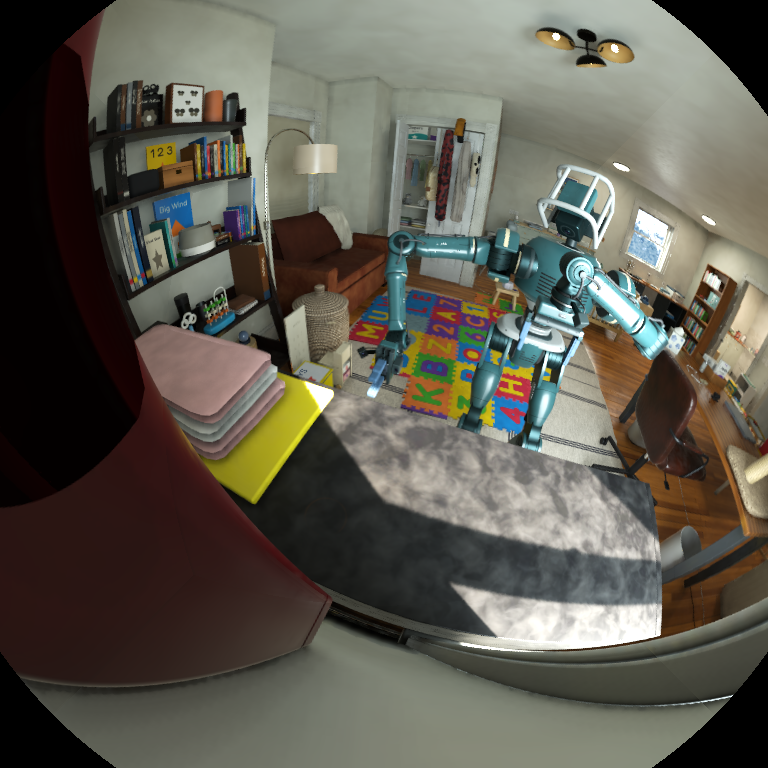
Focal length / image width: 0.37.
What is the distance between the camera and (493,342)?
3.535 ft

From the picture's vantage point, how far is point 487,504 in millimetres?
451

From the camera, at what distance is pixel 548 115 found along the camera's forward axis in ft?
6.216

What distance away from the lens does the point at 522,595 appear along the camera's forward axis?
1.054 feet

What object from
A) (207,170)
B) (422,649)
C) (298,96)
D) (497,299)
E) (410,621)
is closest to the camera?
(422,649)

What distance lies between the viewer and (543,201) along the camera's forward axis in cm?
57.8

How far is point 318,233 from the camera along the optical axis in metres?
2.500

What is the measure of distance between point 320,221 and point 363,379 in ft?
5.838

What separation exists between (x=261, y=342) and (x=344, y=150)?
2.543 meters

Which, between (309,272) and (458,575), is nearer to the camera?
(458,575)

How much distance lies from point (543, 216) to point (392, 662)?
3.269 feet

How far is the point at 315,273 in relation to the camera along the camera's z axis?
2.011 meters

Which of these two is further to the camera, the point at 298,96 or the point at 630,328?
the point at 298,96

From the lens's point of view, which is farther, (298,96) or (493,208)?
(493,208)

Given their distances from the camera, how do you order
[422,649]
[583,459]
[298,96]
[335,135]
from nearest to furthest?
[422,649]
[583,459]
[298,96]
[335,135]

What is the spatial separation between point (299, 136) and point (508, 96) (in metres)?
2.398

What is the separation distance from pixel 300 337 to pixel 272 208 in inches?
66.23

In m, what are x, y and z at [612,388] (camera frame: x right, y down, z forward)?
(2.303, 0.045, 2.193)

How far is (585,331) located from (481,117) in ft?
9.924

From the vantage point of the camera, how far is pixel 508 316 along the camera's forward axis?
1.058 metres

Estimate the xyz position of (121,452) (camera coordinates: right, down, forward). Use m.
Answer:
(-0.016, 0.004, 0.012)

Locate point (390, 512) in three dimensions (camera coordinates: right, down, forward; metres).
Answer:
(0.011, 0.213, 0.435)

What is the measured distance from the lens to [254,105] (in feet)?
3.361
